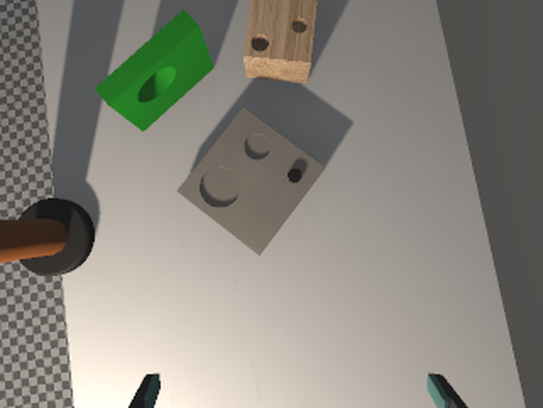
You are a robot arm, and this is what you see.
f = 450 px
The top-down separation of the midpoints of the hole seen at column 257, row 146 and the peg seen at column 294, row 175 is 5.4 cm.
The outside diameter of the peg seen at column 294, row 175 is 1.6 cm.
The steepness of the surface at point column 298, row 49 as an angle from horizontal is 0 degrees.
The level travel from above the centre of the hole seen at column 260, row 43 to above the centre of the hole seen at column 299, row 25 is 4.7 cm.
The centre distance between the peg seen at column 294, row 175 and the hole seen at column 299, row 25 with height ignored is 16.1 cm.
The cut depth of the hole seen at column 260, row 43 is 3.6 cm.
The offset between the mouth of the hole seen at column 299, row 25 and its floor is 1.5 cm.
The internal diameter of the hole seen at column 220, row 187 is 4.6 cm.
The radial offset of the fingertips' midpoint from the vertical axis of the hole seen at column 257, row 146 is 14.9 cm.
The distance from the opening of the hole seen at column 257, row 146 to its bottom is 0.4 cm.
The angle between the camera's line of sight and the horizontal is 87 degrees.
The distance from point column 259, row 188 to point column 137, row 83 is 17.2 cm.
